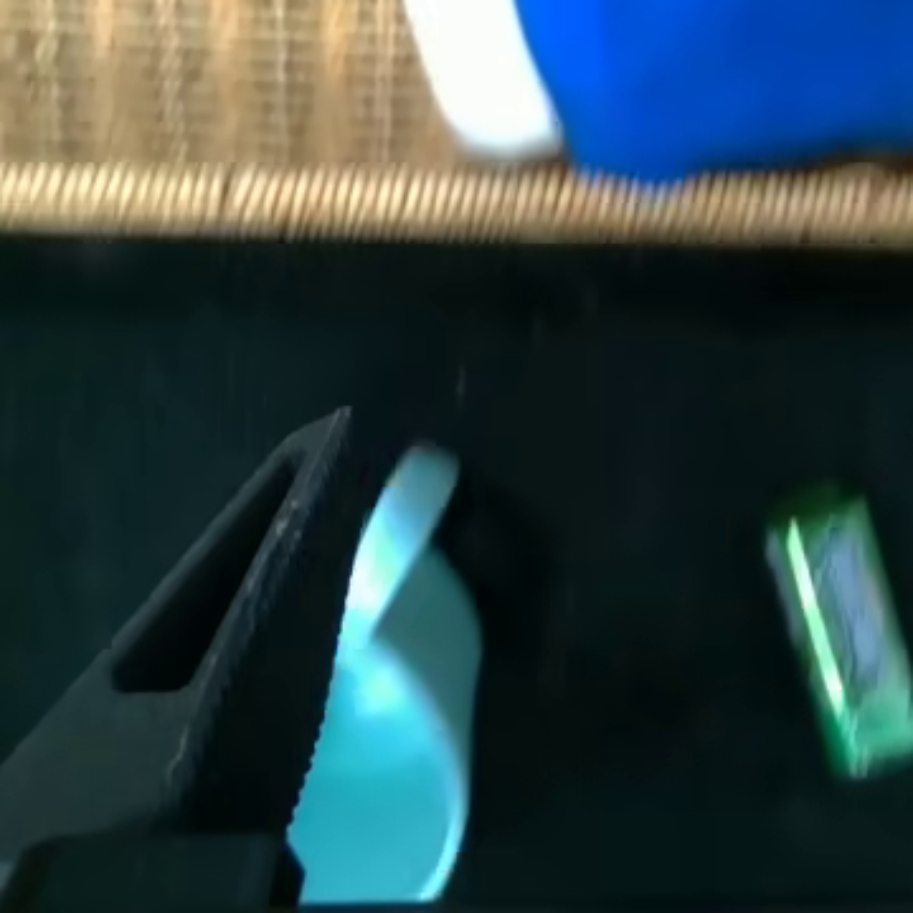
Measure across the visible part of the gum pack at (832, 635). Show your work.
Actual size ≈ 3.1 cm
Endpoints: (795, 646), (895, 619)
Size in pixels = √((895 − 795)² + (646 − 619)²) = 104 px
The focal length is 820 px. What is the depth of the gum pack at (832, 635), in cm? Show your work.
Depth = focal length × actual size / size in pixels = 820 × 3.1 / 104 = 24.4 cm
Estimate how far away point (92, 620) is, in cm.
24.6
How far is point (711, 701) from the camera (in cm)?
26.4
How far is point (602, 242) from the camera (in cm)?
23.6
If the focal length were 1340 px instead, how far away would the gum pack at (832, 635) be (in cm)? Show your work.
Depth = focal length × actual size / size in pixels = 1340 × 3.1 / 104 = 39.9 cm
